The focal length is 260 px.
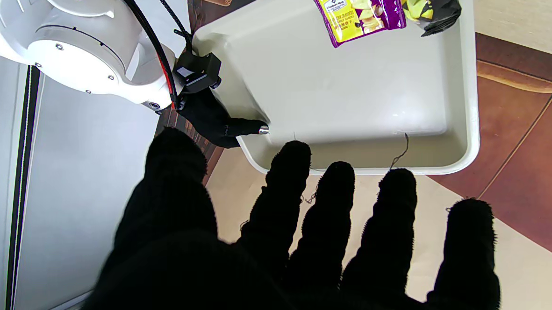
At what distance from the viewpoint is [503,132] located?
0.558 meters

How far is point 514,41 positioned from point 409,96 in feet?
1.090

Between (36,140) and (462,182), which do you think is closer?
(462,182)

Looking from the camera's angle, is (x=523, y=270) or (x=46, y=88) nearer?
(x=523, y=270)

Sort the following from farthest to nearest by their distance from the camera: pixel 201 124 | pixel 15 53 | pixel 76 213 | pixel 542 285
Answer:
pixel 76 213, pixel 542 285, pixel 201 124, pixel 15 53

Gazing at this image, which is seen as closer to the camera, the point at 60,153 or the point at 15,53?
the point at 15,53

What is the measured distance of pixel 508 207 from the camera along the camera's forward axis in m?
0.549

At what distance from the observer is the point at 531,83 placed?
0.514 meters

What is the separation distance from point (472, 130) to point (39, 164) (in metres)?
1.254

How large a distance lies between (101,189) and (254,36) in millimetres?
1178

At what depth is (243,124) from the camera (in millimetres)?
381

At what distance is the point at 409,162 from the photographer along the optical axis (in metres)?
0.311

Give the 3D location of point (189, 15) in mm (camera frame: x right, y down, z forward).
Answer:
(-313, -506, 926)

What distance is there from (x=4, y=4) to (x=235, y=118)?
260 millimetres

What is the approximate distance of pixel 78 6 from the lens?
230 millimetres

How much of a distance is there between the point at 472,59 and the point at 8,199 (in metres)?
1.323

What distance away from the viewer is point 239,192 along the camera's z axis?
1.079 metres

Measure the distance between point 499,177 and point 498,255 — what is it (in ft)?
0.568

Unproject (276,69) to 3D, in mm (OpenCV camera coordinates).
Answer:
(1, -117, 348)

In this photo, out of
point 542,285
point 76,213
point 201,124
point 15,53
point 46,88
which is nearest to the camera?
point 15,53

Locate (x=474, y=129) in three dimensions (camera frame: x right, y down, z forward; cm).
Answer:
(20.5, -2.6, 26.0)

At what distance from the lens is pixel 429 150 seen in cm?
30.7

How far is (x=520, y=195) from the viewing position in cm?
53.7
